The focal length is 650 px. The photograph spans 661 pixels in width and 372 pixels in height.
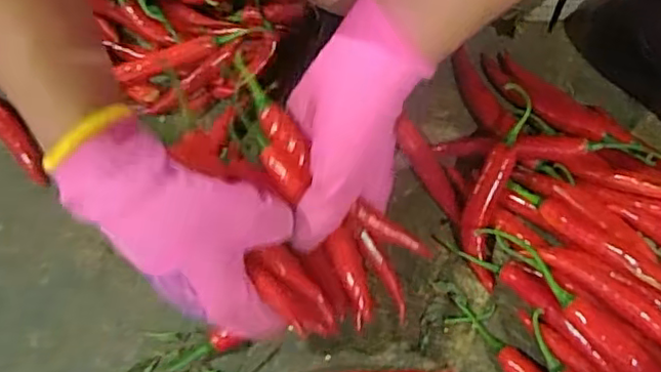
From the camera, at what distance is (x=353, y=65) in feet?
1.229

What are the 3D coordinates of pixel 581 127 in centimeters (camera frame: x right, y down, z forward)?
(21.1, -5.0, 52.7)

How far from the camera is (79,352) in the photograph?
51.4 cm

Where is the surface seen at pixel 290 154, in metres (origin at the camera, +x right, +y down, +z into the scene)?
(-0.024, -0.020, 0.415)

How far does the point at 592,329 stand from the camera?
0.405m

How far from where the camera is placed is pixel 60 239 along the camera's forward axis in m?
0.556

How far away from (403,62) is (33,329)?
1.198 feet

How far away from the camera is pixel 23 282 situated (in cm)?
54.4

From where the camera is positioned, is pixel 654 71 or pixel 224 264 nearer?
pixel 224 264

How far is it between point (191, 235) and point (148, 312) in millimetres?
197

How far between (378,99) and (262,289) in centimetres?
12.6

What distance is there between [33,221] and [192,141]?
223 mm

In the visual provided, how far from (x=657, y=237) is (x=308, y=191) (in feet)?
0.874

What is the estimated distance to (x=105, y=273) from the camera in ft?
1.767

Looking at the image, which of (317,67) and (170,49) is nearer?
(317,67)

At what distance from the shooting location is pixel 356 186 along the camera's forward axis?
0.390 meters

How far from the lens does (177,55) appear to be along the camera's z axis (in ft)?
1.899

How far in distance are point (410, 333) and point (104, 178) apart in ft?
0.854

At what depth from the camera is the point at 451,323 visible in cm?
48.2

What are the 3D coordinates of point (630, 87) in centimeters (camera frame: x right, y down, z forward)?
(26.8, -8.9, 55.8)

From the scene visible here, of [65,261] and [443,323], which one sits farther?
[65,261]

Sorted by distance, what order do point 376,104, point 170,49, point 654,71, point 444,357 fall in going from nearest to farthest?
point 376,104 → point 444,357 → point 654,71 → point 170,49

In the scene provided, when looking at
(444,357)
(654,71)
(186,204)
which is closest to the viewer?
(186,204)
